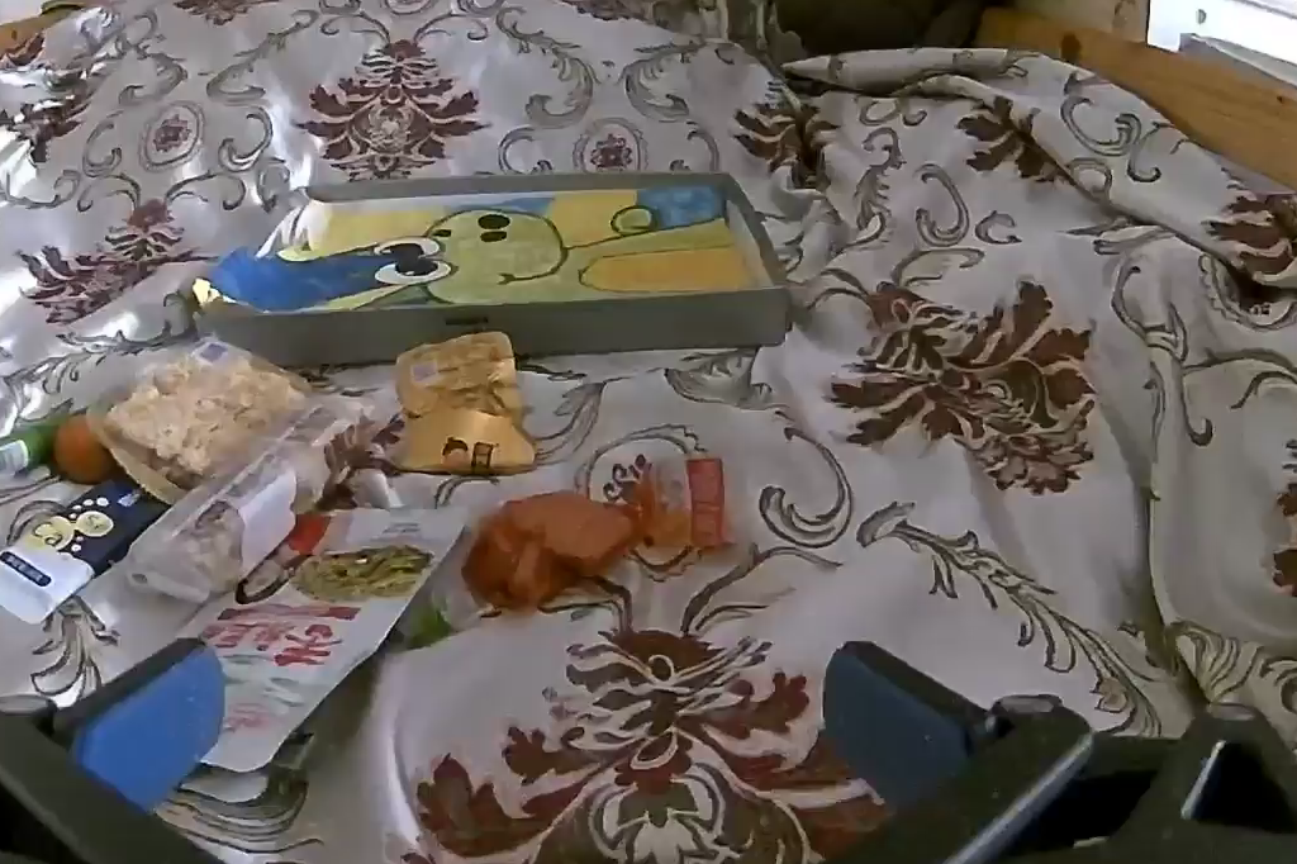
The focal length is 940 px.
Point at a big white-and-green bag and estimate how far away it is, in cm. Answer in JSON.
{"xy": [308, 616], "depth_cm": 32.6}
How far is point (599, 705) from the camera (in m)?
0.295
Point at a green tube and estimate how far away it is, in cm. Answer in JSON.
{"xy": [12, 452], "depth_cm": 40.8}
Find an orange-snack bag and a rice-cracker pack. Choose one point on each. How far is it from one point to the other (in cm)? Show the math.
Orange-snack bag: at (569, 537), depth: about 36.0 cm
Rice-cracker pack: at (194, 416), depth: about 43.3 cm
Gap in the image plane: about 18.2 cm
Depth gap = 43.3 - 36.0 = 7.3 cm
Total distance = sqrt(gap in the image plane^2 + depth gap^2) = sqrt(18.2^2 + 7.3^2) = 19.6 cm
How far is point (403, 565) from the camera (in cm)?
35.2
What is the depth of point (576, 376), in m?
0.514
